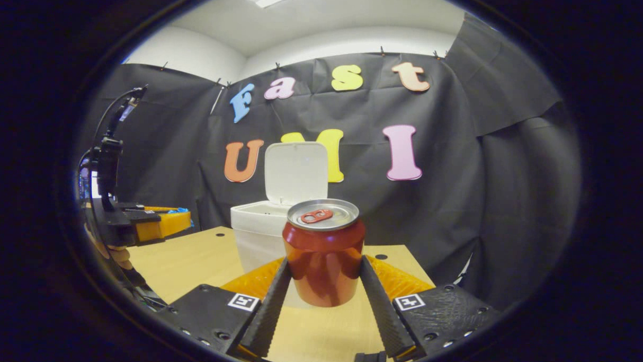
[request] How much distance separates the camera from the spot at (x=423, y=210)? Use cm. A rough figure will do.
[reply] ~69 cm.
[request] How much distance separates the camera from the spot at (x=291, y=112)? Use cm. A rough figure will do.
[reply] ~93 cm.
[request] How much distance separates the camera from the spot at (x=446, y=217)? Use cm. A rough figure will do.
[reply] ~64 cm.
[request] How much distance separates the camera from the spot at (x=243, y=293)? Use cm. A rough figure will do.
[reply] ~7 cm.
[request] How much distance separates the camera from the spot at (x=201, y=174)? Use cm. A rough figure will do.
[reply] ~105 cm.
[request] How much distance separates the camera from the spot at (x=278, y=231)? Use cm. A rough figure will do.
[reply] ~30 cm.
